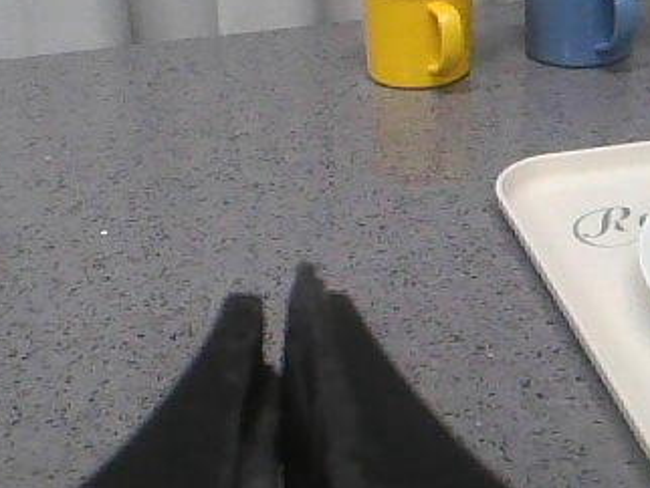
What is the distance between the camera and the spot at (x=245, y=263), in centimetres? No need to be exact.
45 cm.
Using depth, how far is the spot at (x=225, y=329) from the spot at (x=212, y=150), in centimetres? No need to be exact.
45 cm.
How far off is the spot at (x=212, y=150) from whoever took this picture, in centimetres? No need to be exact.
55 cm.
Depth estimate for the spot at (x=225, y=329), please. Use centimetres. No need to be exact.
11 cm.
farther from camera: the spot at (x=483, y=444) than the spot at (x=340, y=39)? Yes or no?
No.
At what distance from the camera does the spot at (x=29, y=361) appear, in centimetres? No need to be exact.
40 cm.
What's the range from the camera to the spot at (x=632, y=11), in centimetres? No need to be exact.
58 cm.
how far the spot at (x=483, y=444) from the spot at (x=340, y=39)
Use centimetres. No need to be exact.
42 cm.
